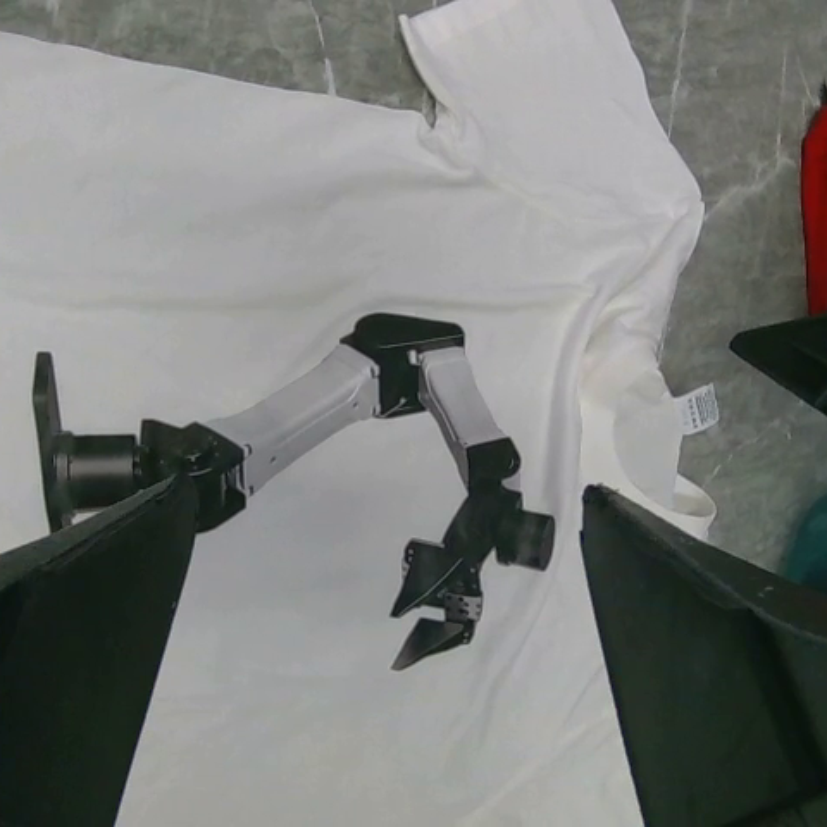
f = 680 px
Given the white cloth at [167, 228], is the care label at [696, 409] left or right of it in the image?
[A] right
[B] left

[A] right

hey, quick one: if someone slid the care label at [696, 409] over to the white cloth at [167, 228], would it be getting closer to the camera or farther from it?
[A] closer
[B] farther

[A] closer

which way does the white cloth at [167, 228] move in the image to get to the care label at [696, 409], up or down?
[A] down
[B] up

[A] down

